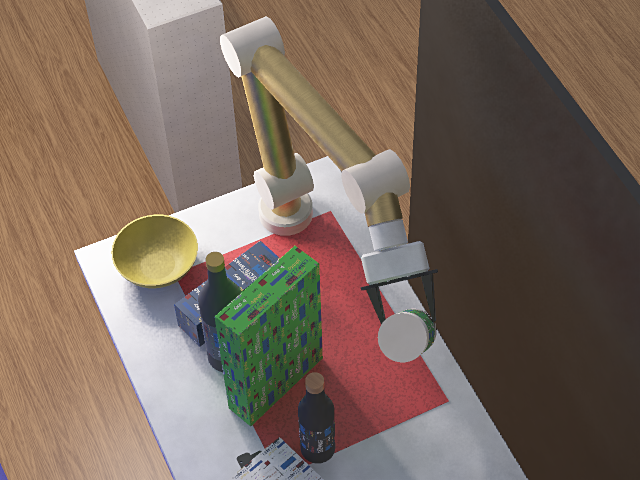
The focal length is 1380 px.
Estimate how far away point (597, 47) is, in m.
4.14
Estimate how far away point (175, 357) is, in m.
2.49
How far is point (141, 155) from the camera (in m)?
3.94
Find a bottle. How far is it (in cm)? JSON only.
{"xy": [316, 421], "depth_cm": 224.5}
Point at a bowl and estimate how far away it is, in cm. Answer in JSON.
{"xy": [154, 251], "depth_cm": 262.3}
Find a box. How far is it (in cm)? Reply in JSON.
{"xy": [271, 335], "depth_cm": 225.5}
